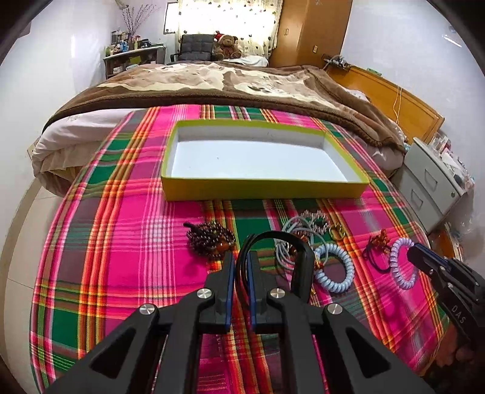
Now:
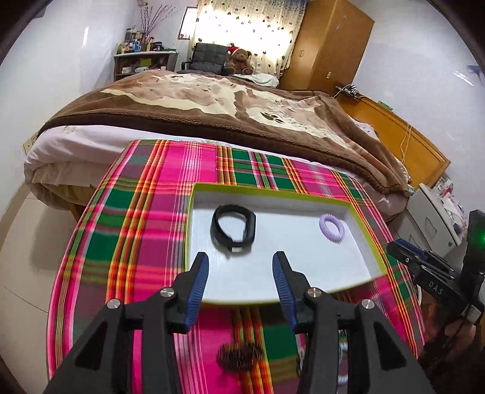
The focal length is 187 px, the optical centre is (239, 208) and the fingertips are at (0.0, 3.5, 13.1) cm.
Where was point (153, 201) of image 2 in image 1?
[144, 143]
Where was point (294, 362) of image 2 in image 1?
[271, 254]
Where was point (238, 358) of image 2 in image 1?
[205, 237]
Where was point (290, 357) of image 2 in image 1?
[266, 249]
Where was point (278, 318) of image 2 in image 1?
[250, 213]
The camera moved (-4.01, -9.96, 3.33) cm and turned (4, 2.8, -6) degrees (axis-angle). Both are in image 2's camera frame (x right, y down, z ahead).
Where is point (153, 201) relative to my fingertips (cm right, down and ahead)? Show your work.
In image 1: (144, 143)
Lens distortion: too large to triangulate
Depth ≈ 23.8 cm
Right of the camera ≈ -11.9 cm
Down from the camera ≈ -1.0 cm
Offset = (right, down, depth) - fingertips = (-11.9, -1.0, 23.8) - (0.0, 3.5, 13.1) = (-11.9, -4.5, 10.7) cm
Would the fingertips close on that exact spot? no
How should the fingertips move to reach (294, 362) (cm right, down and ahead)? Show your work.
In image 1: (271, 254)
Lens distortion: too large to triangulate
Depth ≈ 13.8 cm
Right of the camera ≈ 5.7 cm
Down from the camera ≈ 15.9 cm
Offset = (right, down, depth) - fingertips = (5.7, 15.9, 13.8) - (0.0, 3.5, 13.1) = (5.7, 12.4, 0.7) cm
Would the fingertips close on that exact spot? no
